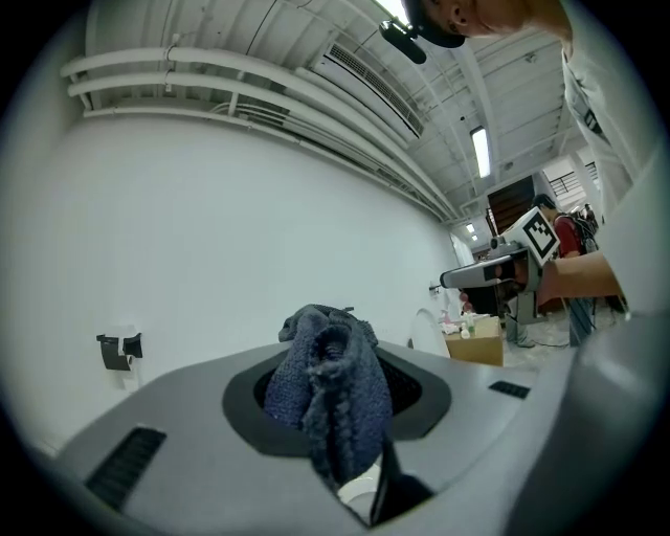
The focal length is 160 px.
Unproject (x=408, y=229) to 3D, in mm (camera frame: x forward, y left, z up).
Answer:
(2079, -1054, 516)

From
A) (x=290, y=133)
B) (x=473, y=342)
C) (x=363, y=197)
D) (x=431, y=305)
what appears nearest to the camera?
(x=473, y=342)

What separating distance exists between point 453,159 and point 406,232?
1.504m

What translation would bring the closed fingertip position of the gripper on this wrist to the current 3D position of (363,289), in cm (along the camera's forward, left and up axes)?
(108.6, -22.1, -12.6)

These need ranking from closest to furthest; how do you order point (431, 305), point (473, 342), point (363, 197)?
1. point (473, 342)
2. point (363, 197)
3. point (431, 305)

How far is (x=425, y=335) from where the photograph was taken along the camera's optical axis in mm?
1033

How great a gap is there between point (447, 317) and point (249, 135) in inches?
96.98

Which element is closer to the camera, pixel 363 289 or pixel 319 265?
pixel 319 265

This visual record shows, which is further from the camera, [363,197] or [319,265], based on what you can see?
[363,197]

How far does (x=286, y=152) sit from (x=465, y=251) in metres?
6.246

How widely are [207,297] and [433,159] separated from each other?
299.5cm

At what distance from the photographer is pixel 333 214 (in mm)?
1226

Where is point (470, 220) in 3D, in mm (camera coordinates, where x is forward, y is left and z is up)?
(3731, -4048, 1365)

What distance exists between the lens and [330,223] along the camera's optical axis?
1.179 m

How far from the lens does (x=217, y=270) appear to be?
64.9 cm

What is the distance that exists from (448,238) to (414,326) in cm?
394.1

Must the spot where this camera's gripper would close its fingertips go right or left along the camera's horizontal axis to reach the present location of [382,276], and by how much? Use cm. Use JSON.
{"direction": "right", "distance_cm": 43.1}

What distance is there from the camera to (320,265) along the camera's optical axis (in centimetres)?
102.2

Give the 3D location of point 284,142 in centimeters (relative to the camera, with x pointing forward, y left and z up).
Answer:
(112.8, 43.1, 106.9)

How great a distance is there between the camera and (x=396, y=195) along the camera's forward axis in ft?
7.149

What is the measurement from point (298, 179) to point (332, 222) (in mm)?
426

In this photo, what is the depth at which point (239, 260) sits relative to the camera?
2.383 feet

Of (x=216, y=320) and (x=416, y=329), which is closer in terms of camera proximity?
(x=216, y=320)

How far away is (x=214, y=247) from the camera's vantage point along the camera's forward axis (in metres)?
0.663

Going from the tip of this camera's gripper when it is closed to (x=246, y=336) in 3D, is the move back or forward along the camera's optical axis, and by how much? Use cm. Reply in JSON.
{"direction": "forward", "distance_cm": 54.0}

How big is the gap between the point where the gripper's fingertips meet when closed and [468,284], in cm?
19.3

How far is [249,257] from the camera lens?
2.501 feet
